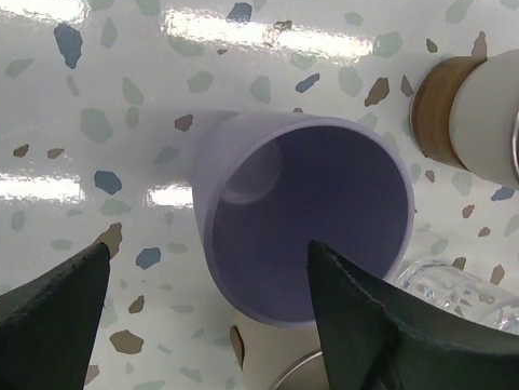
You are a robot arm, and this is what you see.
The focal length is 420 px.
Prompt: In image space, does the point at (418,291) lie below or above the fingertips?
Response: Below

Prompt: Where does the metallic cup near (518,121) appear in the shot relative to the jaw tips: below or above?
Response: Above

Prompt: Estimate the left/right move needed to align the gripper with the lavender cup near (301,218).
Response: Right 4 centimeters

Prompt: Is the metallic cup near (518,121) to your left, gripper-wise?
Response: Nope

